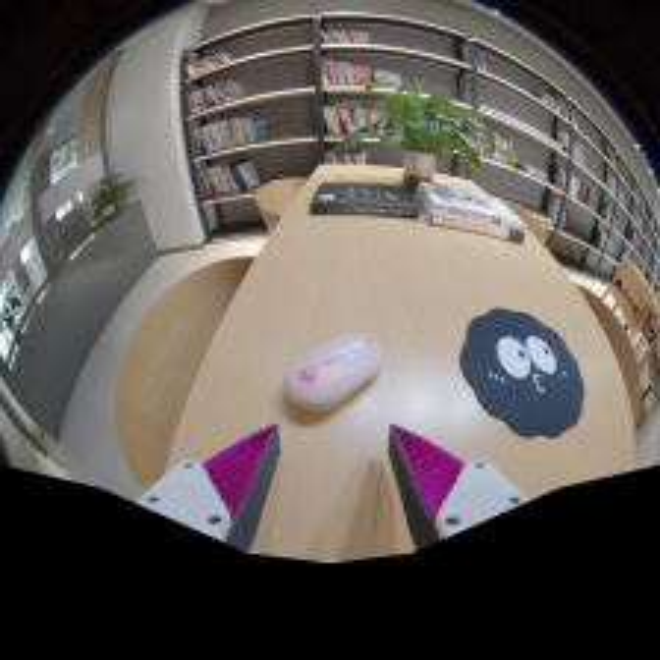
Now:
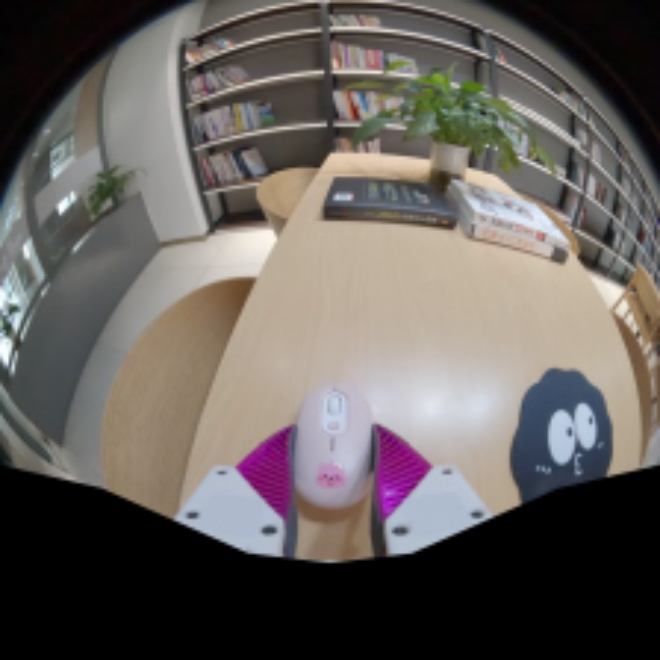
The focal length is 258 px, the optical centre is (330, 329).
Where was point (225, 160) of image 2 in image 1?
[222, 172]
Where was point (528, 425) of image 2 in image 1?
[475, 343]
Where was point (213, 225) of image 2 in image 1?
[210, 234]
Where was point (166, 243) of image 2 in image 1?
[164, 251]
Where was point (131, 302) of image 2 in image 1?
[129, 305]
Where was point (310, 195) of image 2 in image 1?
[301, 197]
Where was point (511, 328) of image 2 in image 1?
[458, 281]
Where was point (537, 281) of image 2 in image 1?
[490, 254]
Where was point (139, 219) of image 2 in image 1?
[139, 227]
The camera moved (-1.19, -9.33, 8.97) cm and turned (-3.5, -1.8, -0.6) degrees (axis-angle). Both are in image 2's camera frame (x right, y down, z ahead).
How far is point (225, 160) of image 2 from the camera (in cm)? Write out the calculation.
Same point in image 1: (222, 172)
Lens distortion: too large to triangulate
Depth by eye ~ 158.1 cm
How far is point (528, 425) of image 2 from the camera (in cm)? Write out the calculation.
Same point in image 1: (475, 343)
Lens distortion: too large to triangulate
Depth by eye ~ 18.3 cm
